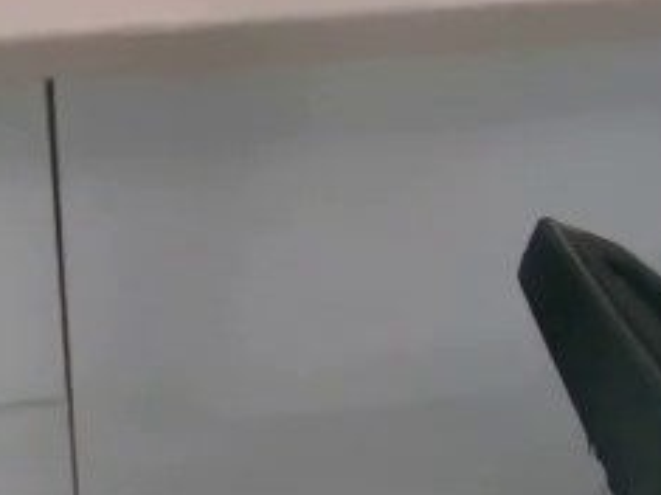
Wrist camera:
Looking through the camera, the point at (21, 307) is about 0.375 metres away.
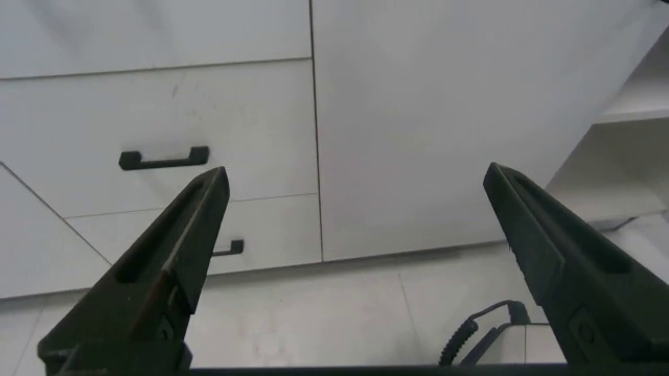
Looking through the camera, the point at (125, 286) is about 0.075 metres away.
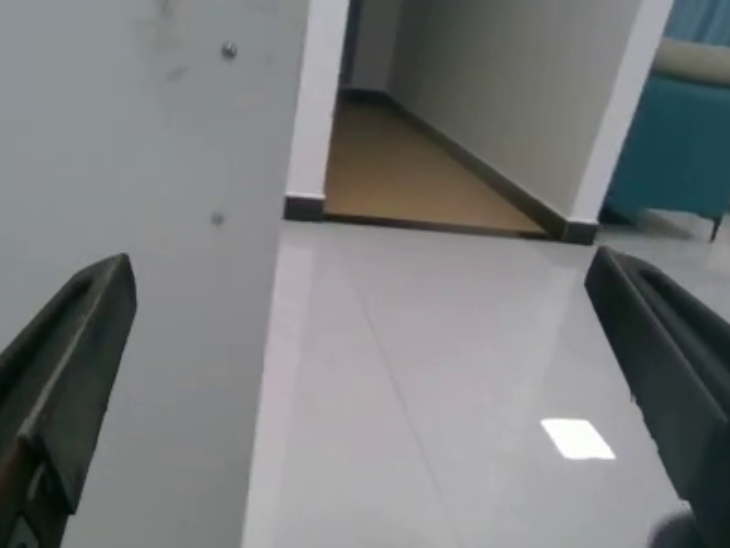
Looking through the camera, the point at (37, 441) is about 0.078 metres away.
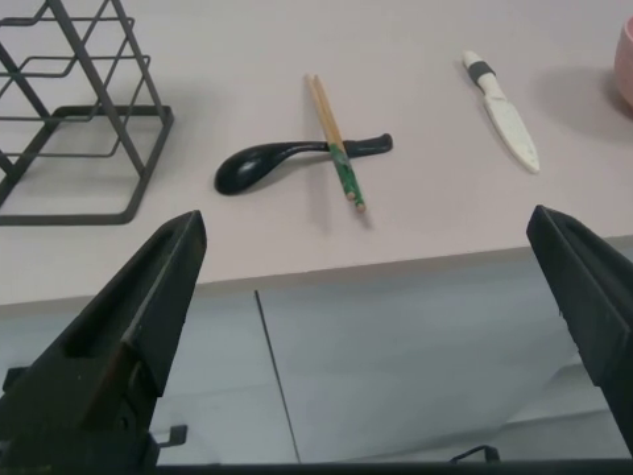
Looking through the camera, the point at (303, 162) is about 0.360 metres away.
